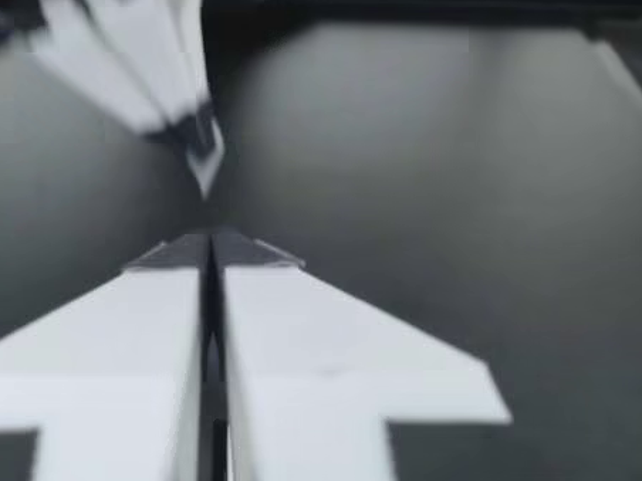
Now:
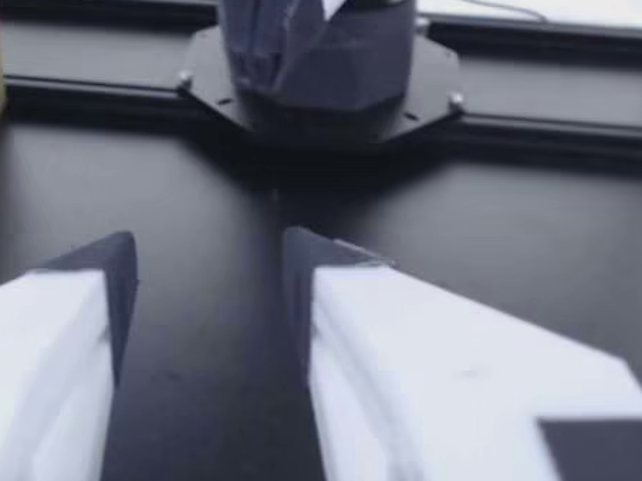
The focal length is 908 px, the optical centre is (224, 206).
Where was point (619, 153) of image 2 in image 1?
[453, 3]
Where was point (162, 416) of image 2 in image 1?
[97, 219]
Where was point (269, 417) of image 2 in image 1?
[184, 213]
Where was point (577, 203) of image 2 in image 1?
[420, 43]
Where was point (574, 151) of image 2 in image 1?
[416, 3]
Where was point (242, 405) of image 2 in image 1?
[161, 206]
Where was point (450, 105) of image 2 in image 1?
out of view
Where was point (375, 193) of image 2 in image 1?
[254, 46]
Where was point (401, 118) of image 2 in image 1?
out of view
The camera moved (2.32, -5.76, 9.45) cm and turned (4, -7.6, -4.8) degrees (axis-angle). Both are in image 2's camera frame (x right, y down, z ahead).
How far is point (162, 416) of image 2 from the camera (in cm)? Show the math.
In image 1: (97, 219)
Lens distortion: small
Without the rotation = (97, 219) rotated by (-4, 7.6, 4.8) degrees = (215, 277)
Parallax in y = 277 - 416 = -139 px
Pixels from centre = 277 - 206 = 71 px
Depth = (focal length * move down - pixels from centre * move ahead) / parallax = (908 * (-5.76) - 71 * 9.45) / (-139) = (-5230.08 - 670.95) / (-139) = -5901.03 / (-139) = 42.5 cm
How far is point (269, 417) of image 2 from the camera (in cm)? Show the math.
In image 1: (184, 213)
Lens distortion: small
Without the rotation = (184, 213) rotated by (-4, 7.6, 4.8) degrees = (302, 278)
Parallax in y = 278 - 417 = -139 px
Pixels from centre = 278 - 206 = 72 px
Depth = (focal length * move down - pixels from centre * move ahead) / parallax = (908 * (-5.76) - 72 * 9.45) / (-139) = (-5230.08 - 680.4) / (-139) = -5910.48 / (-139) = 42.5 cm
